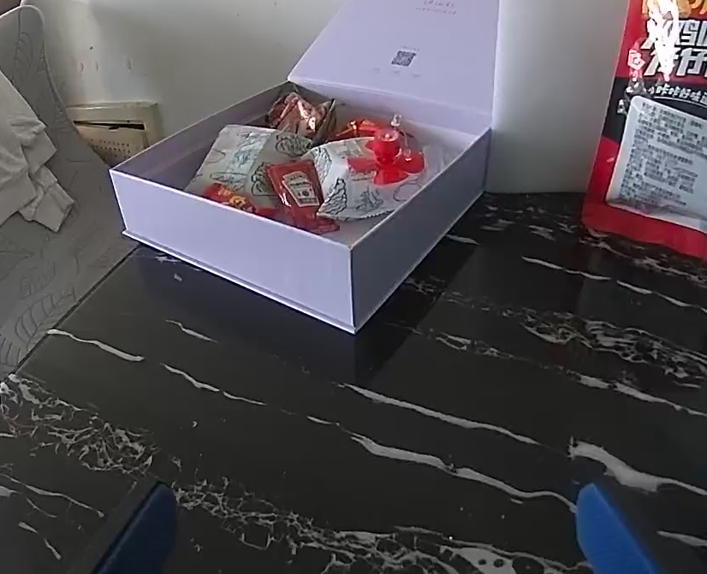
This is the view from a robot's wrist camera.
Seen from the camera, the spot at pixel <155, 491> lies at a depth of 0.10 meters.
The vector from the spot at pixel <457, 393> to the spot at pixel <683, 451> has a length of 0.13 meters.
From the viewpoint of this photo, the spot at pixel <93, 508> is 0.22 meters away.
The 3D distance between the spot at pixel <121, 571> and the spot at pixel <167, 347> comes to 0.24 meters.
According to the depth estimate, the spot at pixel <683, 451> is 0.23 meters from the camera.
